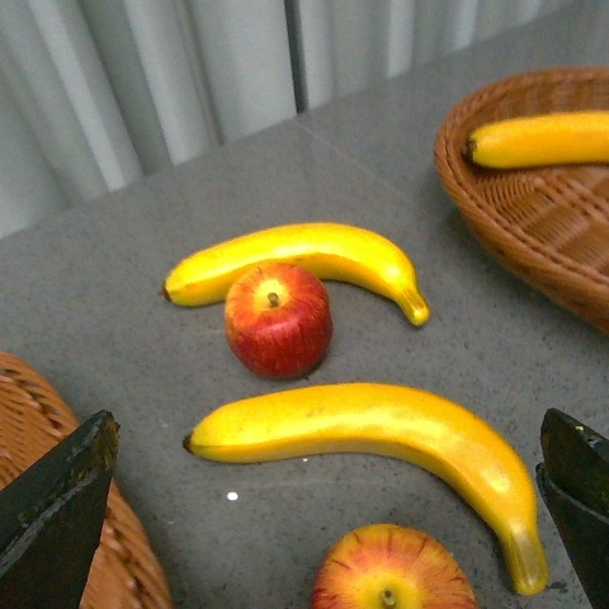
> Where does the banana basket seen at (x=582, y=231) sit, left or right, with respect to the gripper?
right
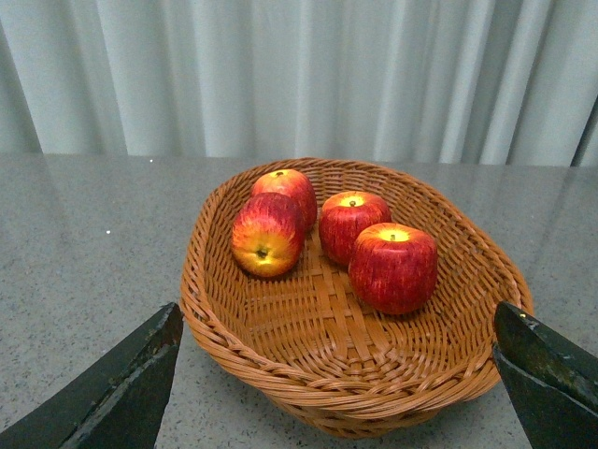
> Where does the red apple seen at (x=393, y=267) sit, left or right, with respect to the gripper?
right
